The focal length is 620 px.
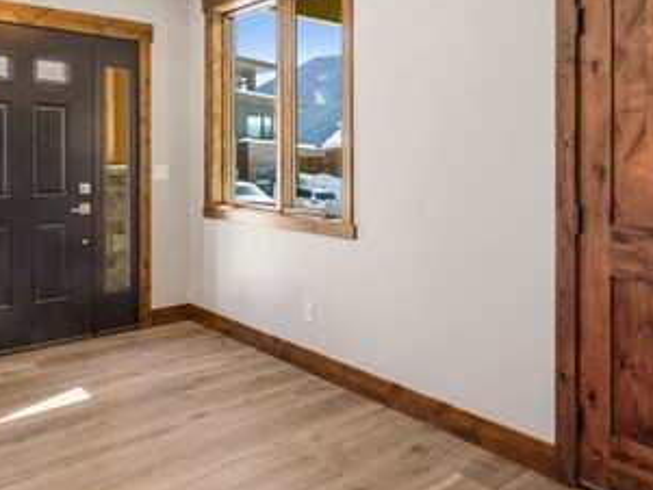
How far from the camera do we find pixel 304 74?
3.92 m

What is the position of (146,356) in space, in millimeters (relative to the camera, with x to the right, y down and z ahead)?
(-1176, 721, 4122)

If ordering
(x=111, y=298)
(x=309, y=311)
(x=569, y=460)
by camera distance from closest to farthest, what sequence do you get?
(x=569, y=460)
(x=309, y=311)
(x=111, y=298)

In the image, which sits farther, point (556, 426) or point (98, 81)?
point (98, 81)

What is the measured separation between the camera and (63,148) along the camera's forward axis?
4.30 meters

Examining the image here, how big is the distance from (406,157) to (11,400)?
2461 millimetres

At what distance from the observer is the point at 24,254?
421 centimetres

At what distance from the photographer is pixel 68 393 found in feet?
11.4

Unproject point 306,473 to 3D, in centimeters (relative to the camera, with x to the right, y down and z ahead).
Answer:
(-8, 93, 261)

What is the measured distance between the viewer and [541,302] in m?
2.57

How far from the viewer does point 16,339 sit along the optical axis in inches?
166

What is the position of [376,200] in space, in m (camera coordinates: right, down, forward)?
(0.27, -0.24, 3.32)

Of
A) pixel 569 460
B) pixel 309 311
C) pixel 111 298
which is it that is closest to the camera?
pixel 569 460

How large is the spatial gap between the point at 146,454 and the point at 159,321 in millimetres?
2200

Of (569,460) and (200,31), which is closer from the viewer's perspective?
(569,460)

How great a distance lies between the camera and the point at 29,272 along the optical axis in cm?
424

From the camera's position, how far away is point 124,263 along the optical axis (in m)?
4.70

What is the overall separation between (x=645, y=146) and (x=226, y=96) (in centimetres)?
314

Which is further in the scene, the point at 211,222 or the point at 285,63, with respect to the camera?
the point at 211,222

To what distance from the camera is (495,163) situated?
8.82 ft

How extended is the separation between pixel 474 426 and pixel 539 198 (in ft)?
3.51

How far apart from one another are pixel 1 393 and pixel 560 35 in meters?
3.35

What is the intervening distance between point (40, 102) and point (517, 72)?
317 centimetres
